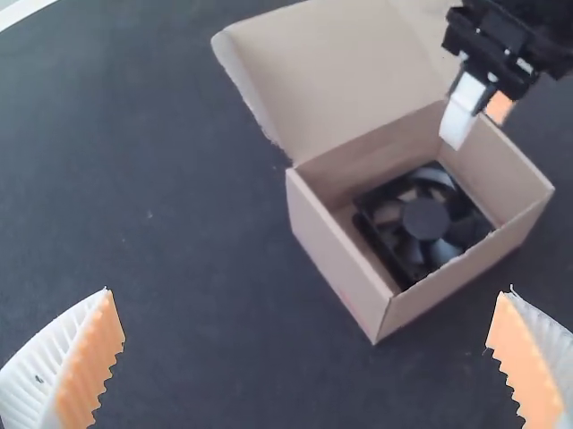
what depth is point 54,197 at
46.1 cm
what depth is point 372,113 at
38.5 cm
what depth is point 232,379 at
36.3 cm
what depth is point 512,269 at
41.2 cm
